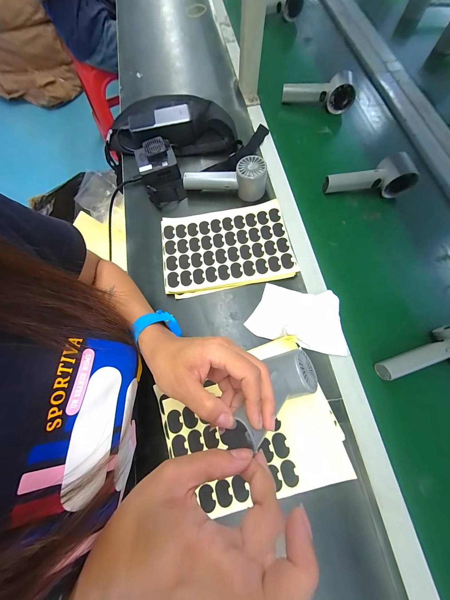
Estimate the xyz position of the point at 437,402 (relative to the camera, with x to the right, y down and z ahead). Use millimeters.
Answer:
(299, 143, 311)

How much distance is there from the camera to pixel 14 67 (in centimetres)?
162.8

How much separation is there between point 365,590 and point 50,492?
359 mm

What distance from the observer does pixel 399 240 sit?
0.413 m

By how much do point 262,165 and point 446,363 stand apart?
421 mm

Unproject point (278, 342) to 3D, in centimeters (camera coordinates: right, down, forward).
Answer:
(8.2, 6.5, 33.9)

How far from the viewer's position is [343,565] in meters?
0.263

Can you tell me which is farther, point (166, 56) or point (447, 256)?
point (166, 56)

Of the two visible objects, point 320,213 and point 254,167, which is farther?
point 320,213

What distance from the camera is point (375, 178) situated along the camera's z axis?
411 mm

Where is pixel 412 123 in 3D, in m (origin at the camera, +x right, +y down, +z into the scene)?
(0.427, -0.401, 0.502)

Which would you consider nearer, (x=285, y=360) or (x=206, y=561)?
(x=206, y=561)

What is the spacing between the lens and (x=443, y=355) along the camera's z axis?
11.72 inches

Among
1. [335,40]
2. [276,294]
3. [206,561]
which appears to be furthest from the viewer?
[335,40]

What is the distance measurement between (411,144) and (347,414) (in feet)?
1.886

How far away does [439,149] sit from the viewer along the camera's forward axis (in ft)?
1.500

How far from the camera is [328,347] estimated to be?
1.104 ft

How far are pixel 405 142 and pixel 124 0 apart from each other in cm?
111.7

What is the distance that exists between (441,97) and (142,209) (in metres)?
0.994

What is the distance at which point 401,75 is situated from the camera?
564mm

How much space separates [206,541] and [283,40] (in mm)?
1113

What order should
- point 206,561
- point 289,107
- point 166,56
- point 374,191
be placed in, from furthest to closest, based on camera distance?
1. point 166,56
2. point 289,107
3. point 374,191
4. point 206,561

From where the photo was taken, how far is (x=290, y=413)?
0.309m
